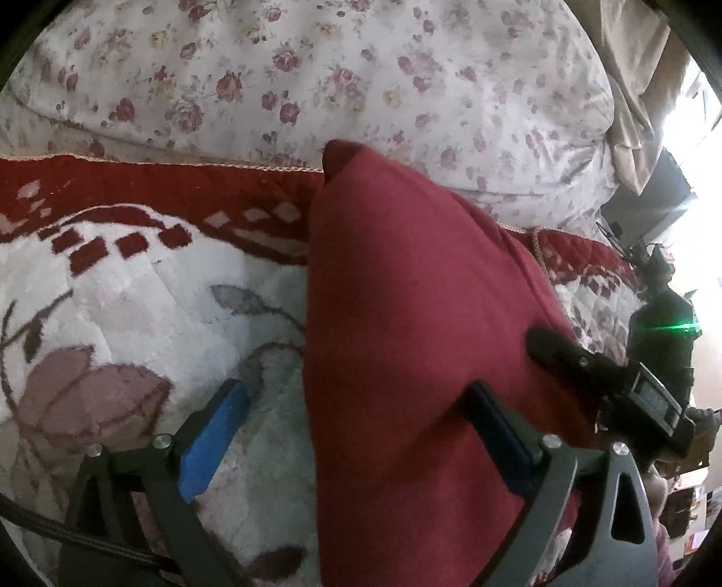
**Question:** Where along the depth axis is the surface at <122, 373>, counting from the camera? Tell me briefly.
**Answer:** Approximately 3.5 in.

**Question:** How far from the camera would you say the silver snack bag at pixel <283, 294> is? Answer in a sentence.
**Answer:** The camera can't see the silver snack bag from here.

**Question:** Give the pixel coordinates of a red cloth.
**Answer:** <406, 343>

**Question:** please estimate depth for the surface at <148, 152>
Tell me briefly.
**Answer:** Depth: 7.2 in.

